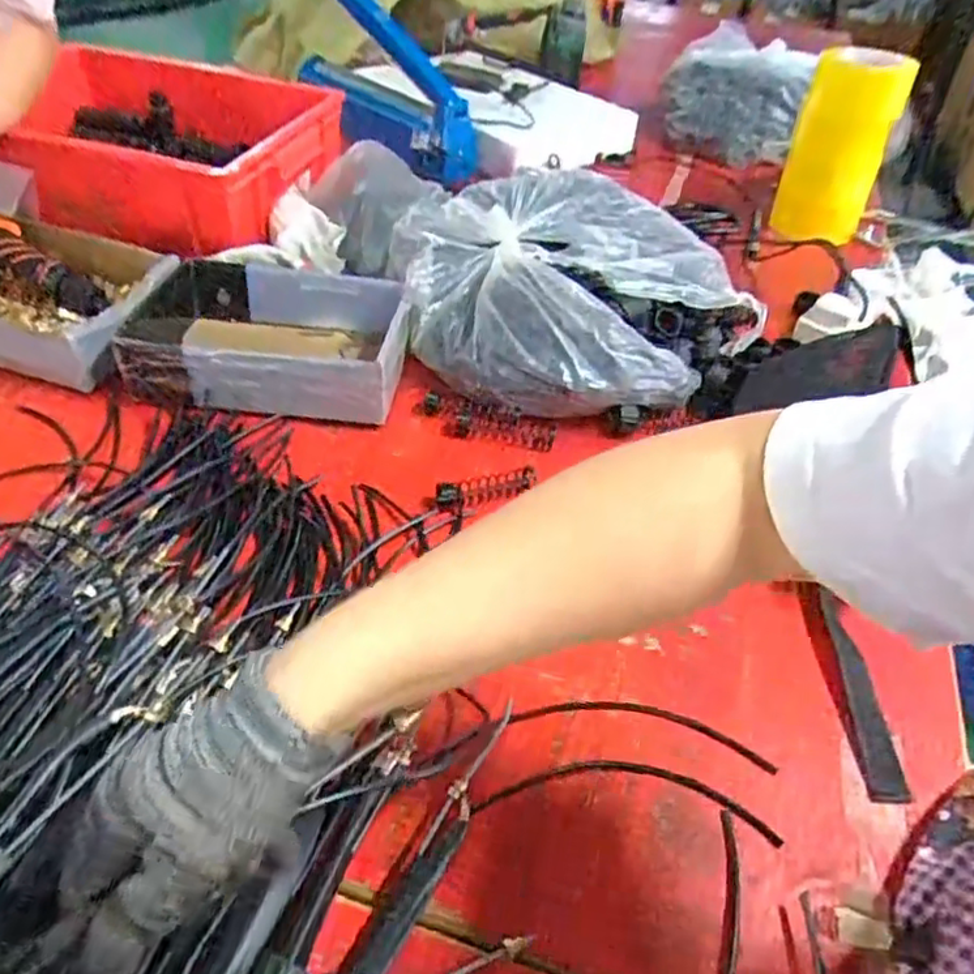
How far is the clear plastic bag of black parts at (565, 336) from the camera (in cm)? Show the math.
Endpoints: (411, 306), (764, 306)
Actual size: about 37.1 cm
Size in the image = 764 - 411 = 353 px
Focal length: about 760 px
Distance = focal length * actual size / size in the image = 760 * 37.1 / 353 = 79.9 cm
